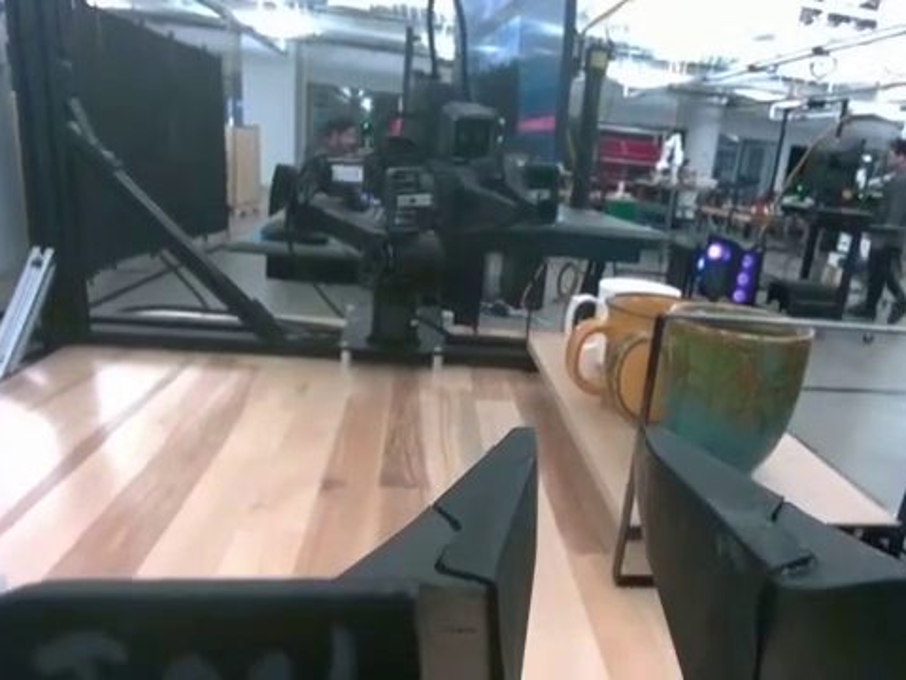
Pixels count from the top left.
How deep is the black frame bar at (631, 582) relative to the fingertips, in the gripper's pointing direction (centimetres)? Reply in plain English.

The approach depth from the fingertips to the black frame bar at (631, 582) is about 22.3 cm.

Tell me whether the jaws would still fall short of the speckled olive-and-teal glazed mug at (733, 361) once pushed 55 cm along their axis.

No.

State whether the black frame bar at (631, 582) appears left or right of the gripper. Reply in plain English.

With respect to the fingers, the black frame bar at (631, 582) is located on the right.

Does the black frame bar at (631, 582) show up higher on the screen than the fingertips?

No.

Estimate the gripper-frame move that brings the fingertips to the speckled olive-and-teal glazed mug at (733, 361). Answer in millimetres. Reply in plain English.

Measured from the fingertips in the tool frame, the speckled olive-and-teal glazed mug at (733, 361) lies 128 mm right, 101 mm down and 287 mm forward.

